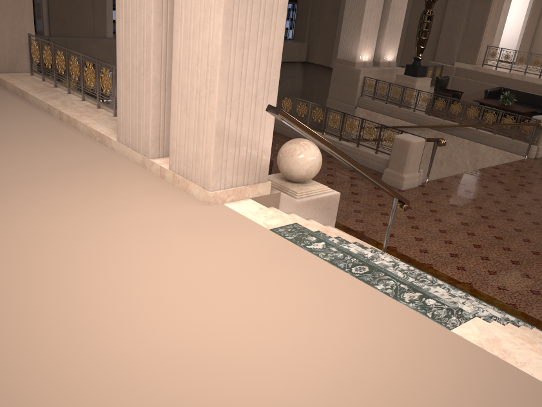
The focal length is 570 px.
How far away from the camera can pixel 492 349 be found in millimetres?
3486

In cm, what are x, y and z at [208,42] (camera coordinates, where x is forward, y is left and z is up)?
(488, 52, 132)

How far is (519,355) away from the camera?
3466mm

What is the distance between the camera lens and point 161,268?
157 inches

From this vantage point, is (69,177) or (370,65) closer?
(69,177)

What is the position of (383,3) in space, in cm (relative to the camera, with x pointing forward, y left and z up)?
(1564, -293, 518)

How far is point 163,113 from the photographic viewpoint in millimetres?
5833

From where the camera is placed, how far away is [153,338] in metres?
3.19

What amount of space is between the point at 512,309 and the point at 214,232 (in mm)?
3470

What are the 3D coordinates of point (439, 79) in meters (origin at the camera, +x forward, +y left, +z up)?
(16.84, -4.82, 3.49)

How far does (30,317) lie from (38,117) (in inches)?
188

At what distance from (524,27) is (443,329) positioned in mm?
20368

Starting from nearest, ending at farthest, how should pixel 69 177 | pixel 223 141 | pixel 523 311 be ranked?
pixel 223 141, pixel 69 177, pixel 523 311

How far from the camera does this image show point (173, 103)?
5.41m

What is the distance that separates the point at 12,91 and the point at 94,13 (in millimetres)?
9871

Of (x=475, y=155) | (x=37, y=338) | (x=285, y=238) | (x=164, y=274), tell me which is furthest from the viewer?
(x=475, y=155)

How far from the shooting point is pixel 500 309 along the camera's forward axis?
5688 millimetres

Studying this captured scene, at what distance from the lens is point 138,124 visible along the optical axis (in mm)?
5976

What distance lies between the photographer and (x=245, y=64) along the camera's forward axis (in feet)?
16.4

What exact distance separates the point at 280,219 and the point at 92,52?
14.2 metres

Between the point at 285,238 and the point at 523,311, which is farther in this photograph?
the point at 523,311

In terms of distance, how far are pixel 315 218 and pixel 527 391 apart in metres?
3.44

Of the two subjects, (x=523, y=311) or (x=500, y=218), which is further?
(x=500, y=218)
